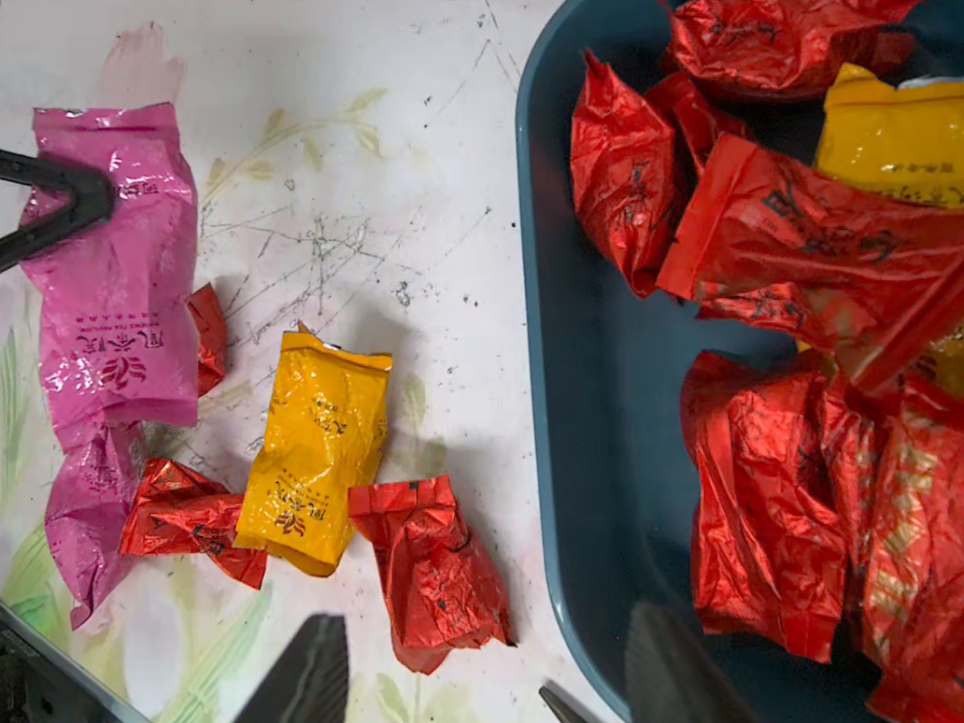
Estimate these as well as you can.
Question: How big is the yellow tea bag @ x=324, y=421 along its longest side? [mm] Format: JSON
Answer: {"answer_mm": 103}

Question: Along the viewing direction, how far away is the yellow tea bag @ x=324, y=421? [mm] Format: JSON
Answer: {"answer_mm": 303}

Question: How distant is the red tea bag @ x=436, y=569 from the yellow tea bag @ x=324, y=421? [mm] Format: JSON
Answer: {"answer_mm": 83}

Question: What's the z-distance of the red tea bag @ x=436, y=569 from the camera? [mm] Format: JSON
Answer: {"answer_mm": 275}

